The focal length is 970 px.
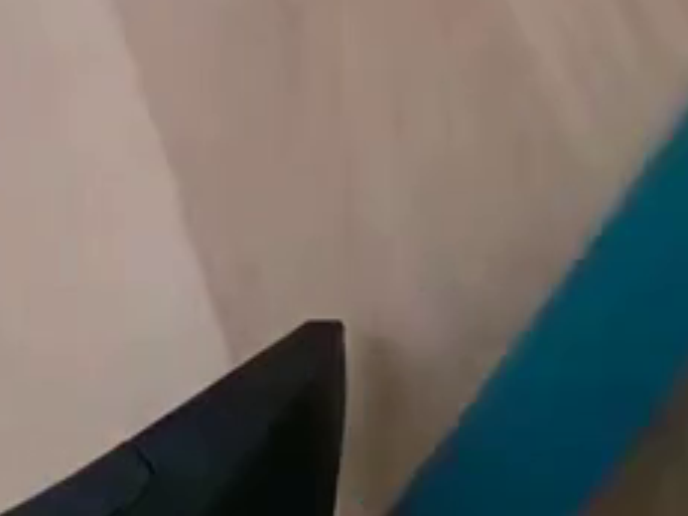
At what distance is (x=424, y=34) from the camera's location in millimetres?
123

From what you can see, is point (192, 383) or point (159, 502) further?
point (192, 383)

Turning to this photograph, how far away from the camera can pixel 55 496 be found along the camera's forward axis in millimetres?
70

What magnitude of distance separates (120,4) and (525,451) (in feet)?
0.27

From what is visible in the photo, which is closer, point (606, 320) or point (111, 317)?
point (606, 320)

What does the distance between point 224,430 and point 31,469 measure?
0.197ft

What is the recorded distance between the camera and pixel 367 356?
0.397 ft

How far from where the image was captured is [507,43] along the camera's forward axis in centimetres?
12.1

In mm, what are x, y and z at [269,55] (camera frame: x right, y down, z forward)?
(-9, -27, 128)

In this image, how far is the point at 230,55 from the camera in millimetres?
129

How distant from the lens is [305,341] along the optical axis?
0.10 meters

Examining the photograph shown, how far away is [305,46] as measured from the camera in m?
0.13

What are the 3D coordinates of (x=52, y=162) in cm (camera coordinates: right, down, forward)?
(-3.8, -1.3, 13.4)

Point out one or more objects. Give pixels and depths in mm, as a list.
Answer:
- teal bar (594, 365): 93 mm

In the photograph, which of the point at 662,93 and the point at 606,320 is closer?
the point at 606,320

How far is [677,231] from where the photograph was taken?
0.09m

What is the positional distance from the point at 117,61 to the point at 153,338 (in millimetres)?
37

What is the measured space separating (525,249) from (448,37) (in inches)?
1.15
